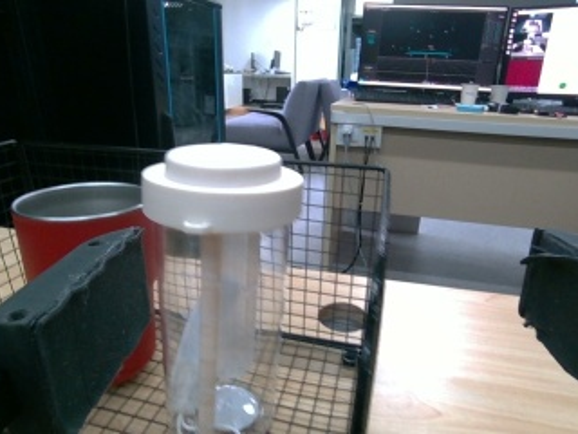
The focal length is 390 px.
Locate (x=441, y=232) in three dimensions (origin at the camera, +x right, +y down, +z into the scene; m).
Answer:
(0.881, 0.088, 2.235)

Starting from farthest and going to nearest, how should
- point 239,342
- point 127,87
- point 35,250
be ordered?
point 127,87
point 35,250
point 239,342

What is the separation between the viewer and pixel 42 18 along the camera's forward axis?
1276 mm

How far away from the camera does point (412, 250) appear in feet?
6.627

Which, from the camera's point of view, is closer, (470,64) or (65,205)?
(65,205)

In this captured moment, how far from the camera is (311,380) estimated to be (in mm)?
304

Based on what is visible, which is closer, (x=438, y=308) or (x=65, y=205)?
(x=65, y=205)

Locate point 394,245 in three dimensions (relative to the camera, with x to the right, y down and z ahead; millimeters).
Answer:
(564, 149, 2076)

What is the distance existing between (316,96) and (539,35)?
1956 millimetres

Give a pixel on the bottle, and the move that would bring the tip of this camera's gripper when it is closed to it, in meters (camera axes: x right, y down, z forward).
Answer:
[221,279], offset (-0.044, 0.023, 0.077)

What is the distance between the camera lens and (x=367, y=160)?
4.934 feet

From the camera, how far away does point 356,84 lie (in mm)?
1795

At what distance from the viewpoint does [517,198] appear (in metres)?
1.442

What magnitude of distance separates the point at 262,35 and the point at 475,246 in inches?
138.18

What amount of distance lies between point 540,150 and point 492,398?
1360 mm

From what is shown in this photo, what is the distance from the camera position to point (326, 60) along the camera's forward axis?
14.402ft

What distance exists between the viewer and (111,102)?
4.315 feet

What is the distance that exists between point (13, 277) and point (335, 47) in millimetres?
4407
